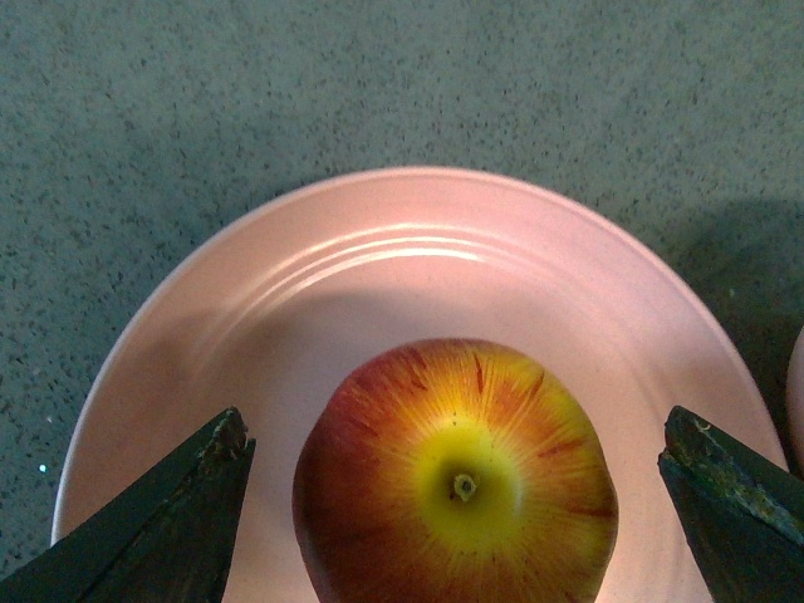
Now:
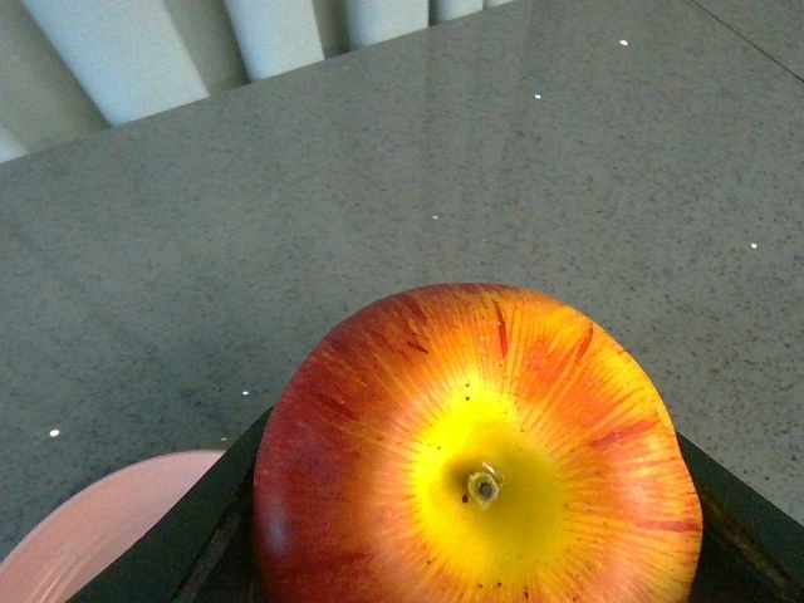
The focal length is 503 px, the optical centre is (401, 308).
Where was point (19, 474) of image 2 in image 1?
[238, 142]
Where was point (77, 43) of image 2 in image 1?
out of view
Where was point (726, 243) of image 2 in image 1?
out of view
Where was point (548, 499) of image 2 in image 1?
moved
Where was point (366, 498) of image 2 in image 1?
moved
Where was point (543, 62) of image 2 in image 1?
out of view
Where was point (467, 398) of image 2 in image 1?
moved
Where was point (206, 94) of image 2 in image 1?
out of view
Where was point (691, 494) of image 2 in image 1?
on the gripper
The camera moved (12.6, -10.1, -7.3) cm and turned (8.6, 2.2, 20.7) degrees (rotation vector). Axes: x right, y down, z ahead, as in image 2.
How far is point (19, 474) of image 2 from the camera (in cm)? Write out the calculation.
Match in image 1: (238, 142)
Lens distortion: small
Without the rotation = (238, 142) rotated by (-8.6, -2.2, -20.7) degrees = (187, 289)
Parallax in y = 289 - 474 = -185 px
Pixels from centre = 289 - 308 = -19 px
Depth = (focal length * move down - pixels from centre * move ahead) / parallax = (503 * (-10.1) - (-19) * (-7.3)) / (-185) = (-5080.3 - 138.7) / (-185) = -5219 / (-185) = 28.2 cm
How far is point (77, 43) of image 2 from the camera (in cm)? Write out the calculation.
Match in image 1: out of view, so can't triangulate
Depth by eye ≈ 36.0 cm
